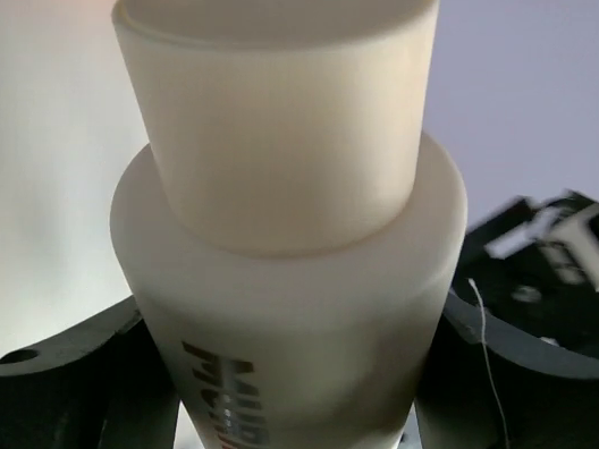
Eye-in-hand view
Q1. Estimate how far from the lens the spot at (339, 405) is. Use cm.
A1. 8.1cm

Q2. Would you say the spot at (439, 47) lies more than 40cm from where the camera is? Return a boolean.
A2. true

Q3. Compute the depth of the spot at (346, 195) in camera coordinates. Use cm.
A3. 6.2cm

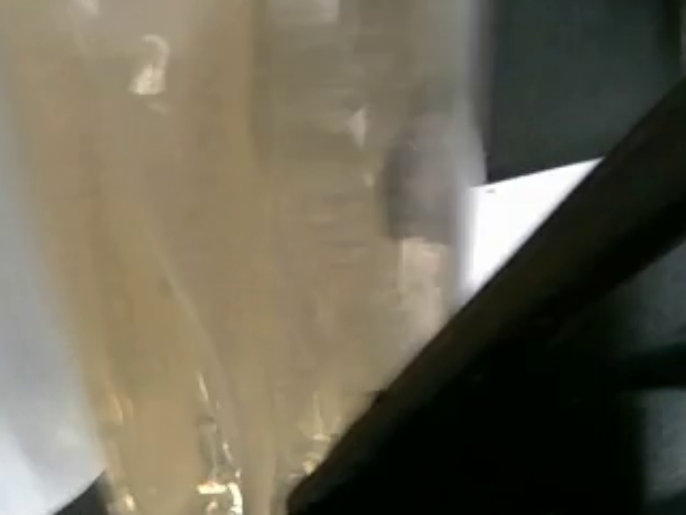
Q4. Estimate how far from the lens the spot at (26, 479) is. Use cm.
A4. 15.7cm

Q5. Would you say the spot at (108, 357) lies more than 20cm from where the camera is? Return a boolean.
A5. false

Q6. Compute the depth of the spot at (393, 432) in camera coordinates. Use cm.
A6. 7.2cm

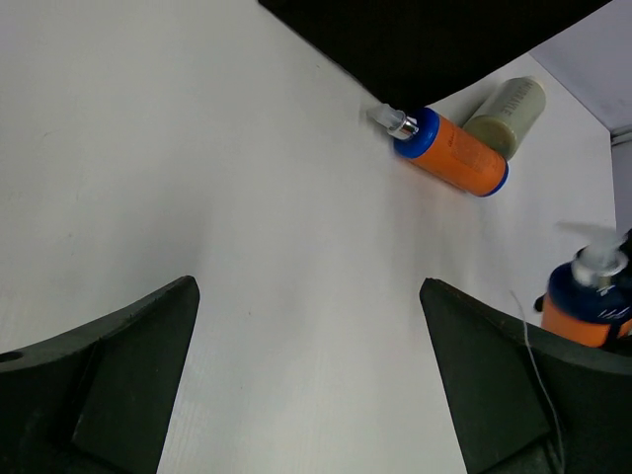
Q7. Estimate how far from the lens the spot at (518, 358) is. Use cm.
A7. 8.3cm

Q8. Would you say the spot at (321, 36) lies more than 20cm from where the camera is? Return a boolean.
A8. true

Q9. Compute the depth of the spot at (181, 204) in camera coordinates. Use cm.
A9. 28.4cm

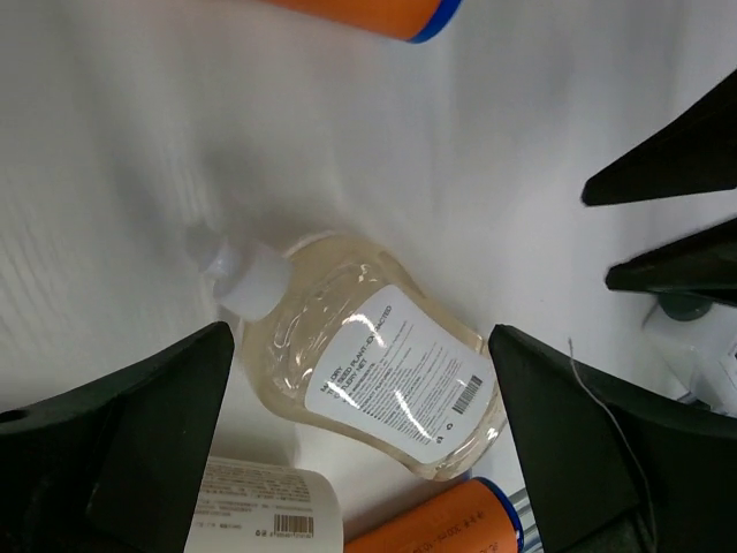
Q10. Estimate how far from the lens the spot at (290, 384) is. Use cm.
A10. 19.1cm

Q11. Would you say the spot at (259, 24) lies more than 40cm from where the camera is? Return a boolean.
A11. false

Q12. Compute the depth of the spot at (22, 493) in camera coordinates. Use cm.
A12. 5.9cm

